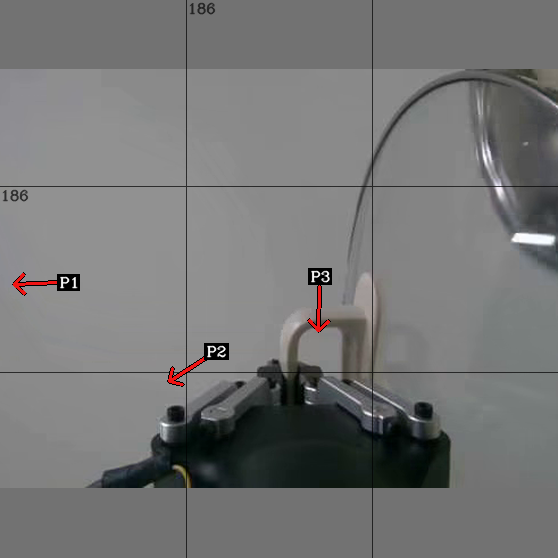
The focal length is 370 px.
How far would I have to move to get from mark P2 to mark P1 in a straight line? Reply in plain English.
In the real scene, mark P2 and mark P1 are separated by 0.339 metres, point to point.

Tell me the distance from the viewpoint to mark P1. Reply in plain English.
The distance between the camera and mark P1 comes out to 0.661 metres.

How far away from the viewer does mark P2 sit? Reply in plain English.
Mark P2 has a depth from the camera of 0.633 metres.

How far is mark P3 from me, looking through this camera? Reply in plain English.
Mark P3 lies at roughly 0.585 metres from the camera.

